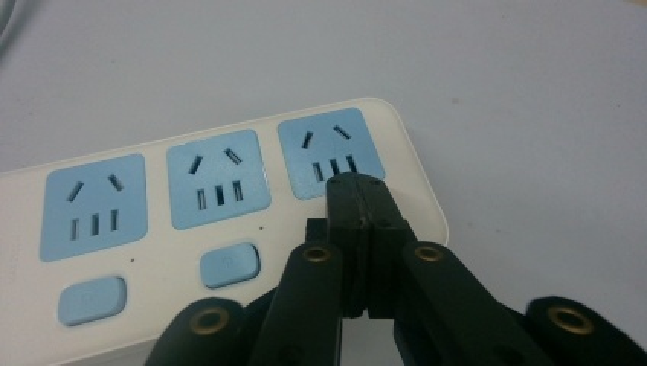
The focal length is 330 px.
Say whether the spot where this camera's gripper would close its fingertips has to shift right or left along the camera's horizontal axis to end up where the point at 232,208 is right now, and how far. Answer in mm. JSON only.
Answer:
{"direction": "left", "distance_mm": 39}

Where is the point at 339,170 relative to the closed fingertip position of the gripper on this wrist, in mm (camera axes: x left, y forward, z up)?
(3, 8, 11)

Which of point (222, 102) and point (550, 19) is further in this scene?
point (550, 19)

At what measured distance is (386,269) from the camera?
0.245 ft

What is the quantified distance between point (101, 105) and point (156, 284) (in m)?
0.12

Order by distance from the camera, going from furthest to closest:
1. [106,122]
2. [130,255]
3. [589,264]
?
[106,122] > [589,264] > [130,255]

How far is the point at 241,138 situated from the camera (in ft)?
0.41

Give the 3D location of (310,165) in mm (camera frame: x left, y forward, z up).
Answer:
(4, 121, 6)

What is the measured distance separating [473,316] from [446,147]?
119 mm

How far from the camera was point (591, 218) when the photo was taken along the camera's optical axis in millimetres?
145

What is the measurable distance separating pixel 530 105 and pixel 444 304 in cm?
15.8

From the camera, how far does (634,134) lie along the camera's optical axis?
166mm

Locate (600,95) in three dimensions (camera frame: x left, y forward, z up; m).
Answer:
(-0.149, 0.177, 0.047)

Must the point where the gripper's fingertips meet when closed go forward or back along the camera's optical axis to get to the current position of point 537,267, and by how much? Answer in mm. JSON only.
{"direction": "forward", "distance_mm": 23}

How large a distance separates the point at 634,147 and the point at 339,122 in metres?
0.15

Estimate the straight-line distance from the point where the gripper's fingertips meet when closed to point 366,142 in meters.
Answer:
0.03

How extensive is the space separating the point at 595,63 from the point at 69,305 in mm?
269

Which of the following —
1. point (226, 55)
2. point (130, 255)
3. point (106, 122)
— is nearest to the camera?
point (130, 255)

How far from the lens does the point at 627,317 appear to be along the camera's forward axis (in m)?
0.13

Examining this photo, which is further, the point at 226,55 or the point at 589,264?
the point at 226,55

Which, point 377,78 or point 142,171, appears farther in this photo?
point 377,78

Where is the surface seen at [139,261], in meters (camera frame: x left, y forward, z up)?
(0.058, 0.105, -0.025)

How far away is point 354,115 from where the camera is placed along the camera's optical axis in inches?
5.16

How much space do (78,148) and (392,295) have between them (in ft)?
0.53

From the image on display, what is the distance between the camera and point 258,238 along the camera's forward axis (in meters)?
0.11

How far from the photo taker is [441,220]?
113 millimetres

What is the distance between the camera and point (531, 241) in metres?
0.14
